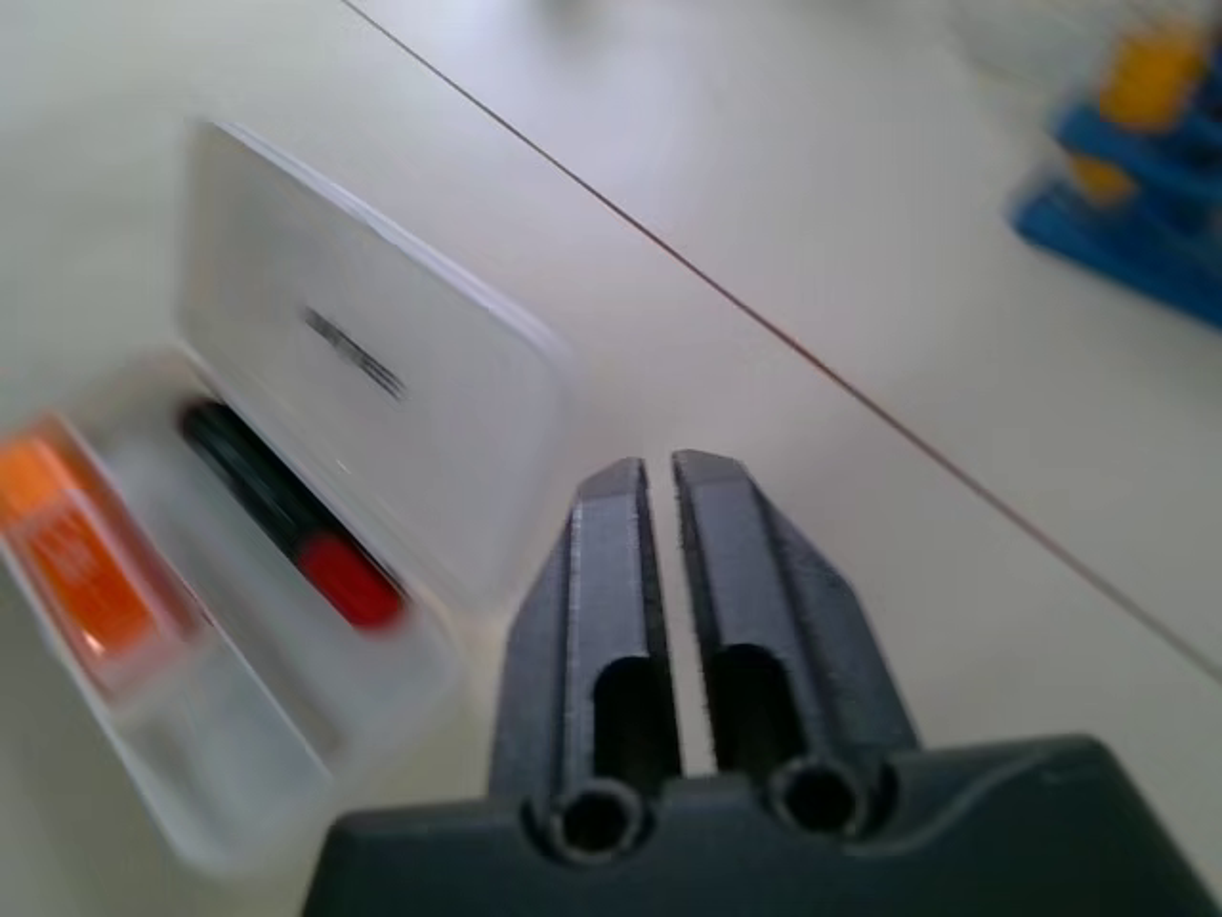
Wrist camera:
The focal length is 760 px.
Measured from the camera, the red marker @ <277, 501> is 24.4 cm away.
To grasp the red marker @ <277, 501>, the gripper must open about 1.9 cm.
